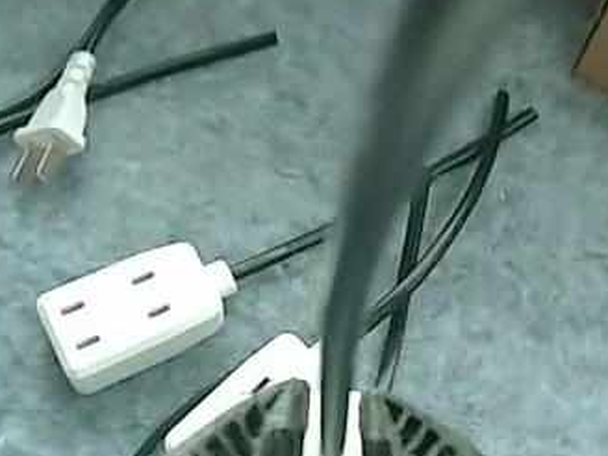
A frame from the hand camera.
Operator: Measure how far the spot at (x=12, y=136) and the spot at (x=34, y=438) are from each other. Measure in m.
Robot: About 0.108 m, straight-line.
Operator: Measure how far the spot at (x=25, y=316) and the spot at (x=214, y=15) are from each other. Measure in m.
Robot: About 0.136 m, straight-line.
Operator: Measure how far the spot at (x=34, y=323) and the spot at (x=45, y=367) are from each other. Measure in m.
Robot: About 0.015 m, straight-line.
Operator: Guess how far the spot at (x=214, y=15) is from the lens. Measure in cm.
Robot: Roughly 33.2 cm from the viewpoint.
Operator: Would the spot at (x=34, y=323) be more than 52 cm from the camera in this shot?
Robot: No.
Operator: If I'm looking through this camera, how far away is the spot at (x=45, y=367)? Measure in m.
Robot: Roughly 0.265 m.
